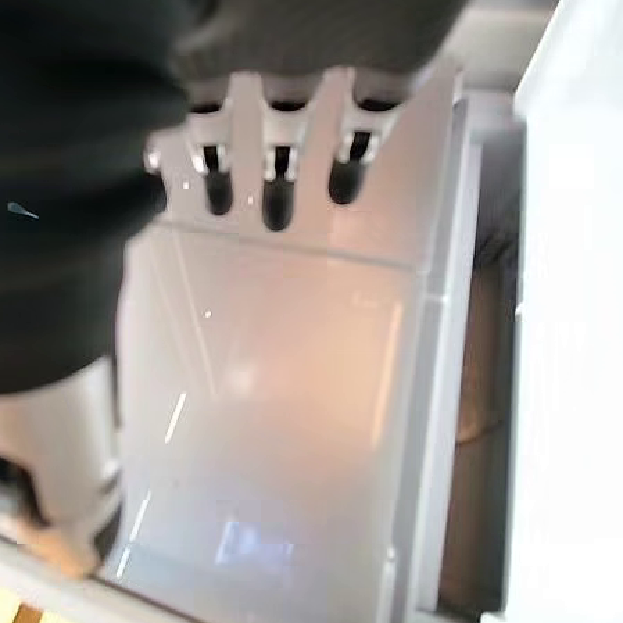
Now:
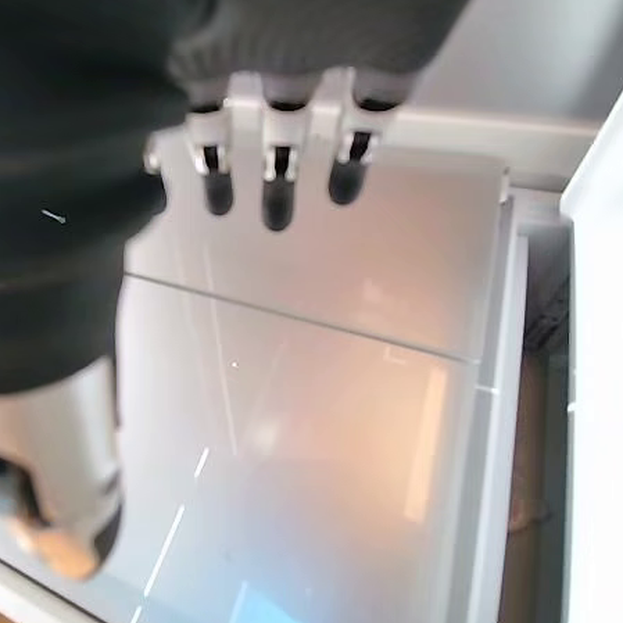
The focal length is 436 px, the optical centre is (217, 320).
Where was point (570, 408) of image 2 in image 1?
[518, 310]
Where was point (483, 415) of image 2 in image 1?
[432, 325]
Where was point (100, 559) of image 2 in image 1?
on the gripper
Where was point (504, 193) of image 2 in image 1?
[457, 93]
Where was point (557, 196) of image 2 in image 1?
[510, 95]
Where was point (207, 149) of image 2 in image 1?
on the gripper
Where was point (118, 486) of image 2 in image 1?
on the gripper
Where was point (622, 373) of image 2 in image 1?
[569, 271]
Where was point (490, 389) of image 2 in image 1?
[440, 298]
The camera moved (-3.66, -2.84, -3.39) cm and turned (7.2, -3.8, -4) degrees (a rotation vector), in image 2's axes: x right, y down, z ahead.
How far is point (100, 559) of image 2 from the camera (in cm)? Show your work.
In image 1: it moves with the camera, so can't triangulate
Depth by eye ≈ 8.8 cm
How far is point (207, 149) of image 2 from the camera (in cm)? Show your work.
In image 1: it moves with the camera, so can't triangulate
Depth by eye ≈ 15.8 cm
